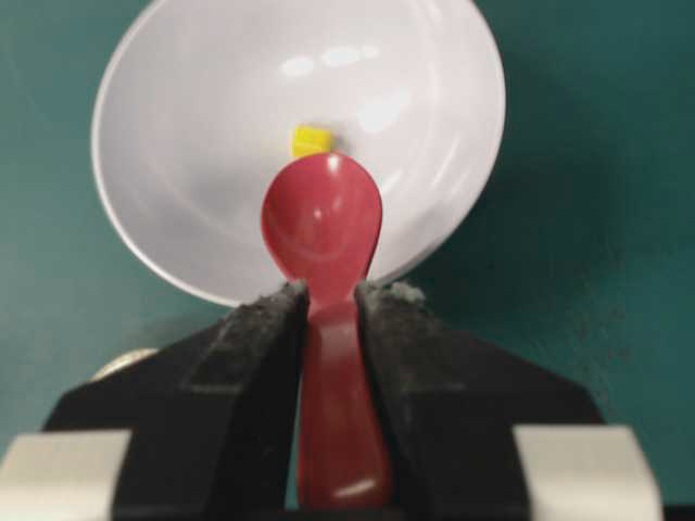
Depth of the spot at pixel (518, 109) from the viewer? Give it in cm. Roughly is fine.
31cm
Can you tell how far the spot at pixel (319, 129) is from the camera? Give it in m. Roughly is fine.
0.31m
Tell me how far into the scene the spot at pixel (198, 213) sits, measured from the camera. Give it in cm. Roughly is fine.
28cm
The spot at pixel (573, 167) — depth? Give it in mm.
302mm
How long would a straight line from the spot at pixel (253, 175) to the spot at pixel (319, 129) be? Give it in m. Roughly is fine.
0.04m
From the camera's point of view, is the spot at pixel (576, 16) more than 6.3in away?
Yes
